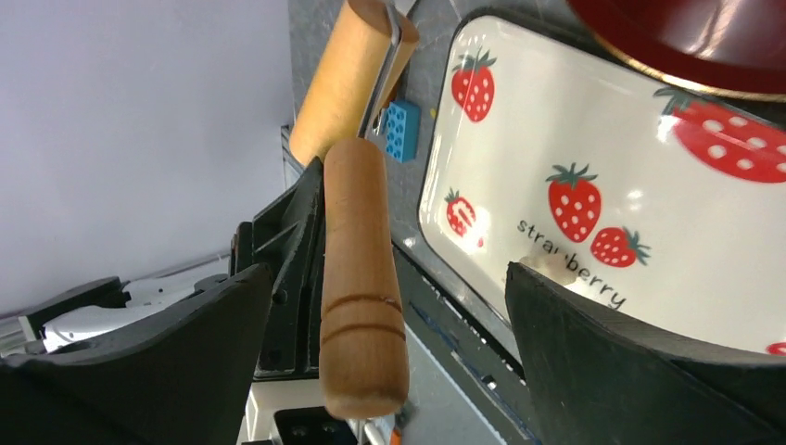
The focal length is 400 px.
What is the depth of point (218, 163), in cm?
79.1
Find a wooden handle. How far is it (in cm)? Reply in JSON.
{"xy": [364, 363], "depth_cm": 11.8}
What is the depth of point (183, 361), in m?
0.085
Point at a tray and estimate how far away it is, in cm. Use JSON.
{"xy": [604, 180], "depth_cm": 29.1}
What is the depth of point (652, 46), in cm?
23.2
